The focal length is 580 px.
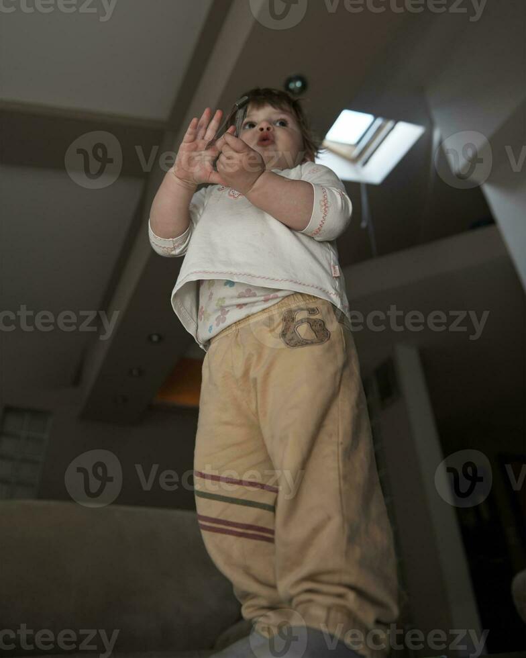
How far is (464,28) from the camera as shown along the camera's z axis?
2.25 m

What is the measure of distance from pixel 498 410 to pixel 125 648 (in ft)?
15.3

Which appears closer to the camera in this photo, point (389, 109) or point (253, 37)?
point (253, 37)

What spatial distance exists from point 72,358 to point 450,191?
2874 millimetres

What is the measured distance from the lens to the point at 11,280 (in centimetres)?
318

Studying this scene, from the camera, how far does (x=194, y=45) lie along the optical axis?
6.75 ft

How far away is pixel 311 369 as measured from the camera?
2.54 ft

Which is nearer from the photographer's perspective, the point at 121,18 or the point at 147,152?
the point at 121,18

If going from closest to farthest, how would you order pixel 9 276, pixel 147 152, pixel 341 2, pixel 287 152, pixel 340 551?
pixel 340 551, pixel 287 152, pixel 341 2, pixel 147 152, pixel 9 276

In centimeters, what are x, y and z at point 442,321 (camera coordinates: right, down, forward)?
(115, -5, 371)

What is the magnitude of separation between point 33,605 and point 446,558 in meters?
2.65

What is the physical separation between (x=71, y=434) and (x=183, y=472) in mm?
934

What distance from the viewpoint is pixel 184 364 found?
468cm

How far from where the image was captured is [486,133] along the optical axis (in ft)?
6.63

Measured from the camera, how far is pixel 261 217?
36.6 inches

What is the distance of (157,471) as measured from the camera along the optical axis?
15.6 ft

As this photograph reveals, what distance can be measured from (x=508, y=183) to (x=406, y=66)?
0.85m

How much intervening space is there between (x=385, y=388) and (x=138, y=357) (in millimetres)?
1666

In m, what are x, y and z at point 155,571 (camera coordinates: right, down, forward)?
(-0.22, 0.50, 1.19)

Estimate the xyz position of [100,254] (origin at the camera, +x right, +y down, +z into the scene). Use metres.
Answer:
(-0.88, -0.40, 3.11)

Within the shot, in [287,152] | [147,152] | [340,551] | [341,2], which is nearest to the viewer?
[340,551]

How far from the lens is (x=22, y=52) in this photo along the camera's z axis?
1985mm

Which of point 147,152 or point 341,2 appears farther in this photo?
point 147,152
